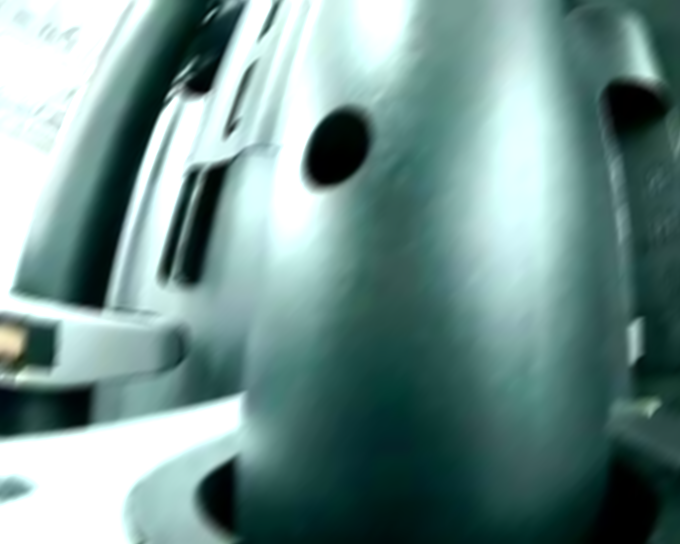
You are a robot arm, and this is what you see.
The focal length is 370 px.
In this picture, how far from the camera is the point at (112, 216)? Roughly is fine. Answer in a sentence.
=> The camera is separated from the point at (112, 216) by 184 mm.
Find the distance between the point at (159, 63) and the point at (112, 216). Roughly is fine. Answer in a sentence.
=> The Euclidean distance from the point at (159, 63) to the point at (112, 216) measures 92 mm.
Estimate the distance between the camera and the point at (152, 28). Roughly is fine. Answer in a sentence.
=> The camera is separated from the point at (152, 28) by 187 mm.
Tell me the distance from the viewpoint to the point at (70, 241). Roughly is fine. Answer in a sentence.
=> The point at (70, 241) has a depth from the camera of 170 mm.
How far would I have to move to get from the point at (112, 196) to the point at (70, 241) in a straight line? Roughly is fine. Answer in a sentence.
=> The distance separating the point at (112, 196) and the point at (70, 241) is roughly 30 mm.
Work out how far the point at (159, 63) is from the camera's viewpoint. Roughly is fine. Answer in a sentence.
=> The z-distance from the camera to the point at (159, 63) is 192 mm.
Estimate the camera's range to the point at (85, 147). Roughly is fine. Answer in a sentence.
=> Relative to the camera, the point at (85, 147) sits at a depth of 174 mm.
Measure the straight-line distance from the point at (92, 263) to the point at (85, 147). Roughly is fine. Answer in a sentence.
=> The estimated distance from the point at (85, 147) to the point at (92, 263) is 58 mm.
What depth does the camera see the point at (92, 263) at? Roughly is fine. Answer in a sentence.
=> The range from the camera to the point at (92, 263) is 176 mm.
